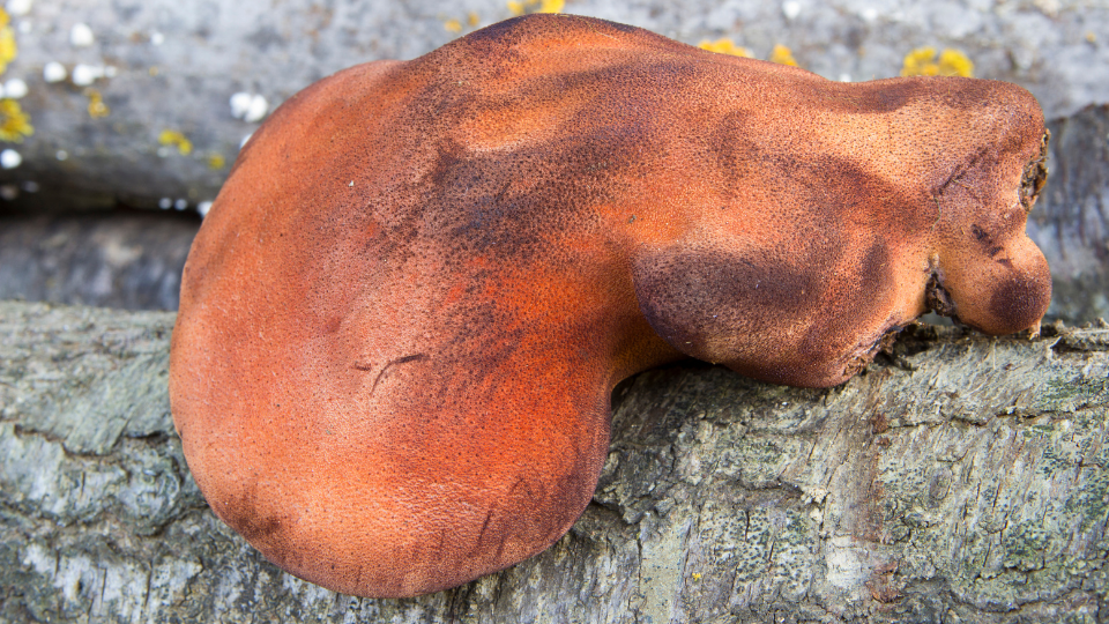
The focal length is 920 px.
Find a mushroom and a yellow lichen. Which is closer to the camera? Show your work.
Mushroom: pixel (558, 279), depth ≈ 14.8 cm
Yellow lichen: pixel (935, 66), depth ≈ 25.0 cm
Compare the depths: 14.8 < 25.0
Answer: mushroom
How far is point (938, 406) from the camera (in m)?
0.159
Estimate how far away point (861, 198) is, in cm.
15.0
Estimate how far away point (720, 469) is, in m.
0.160
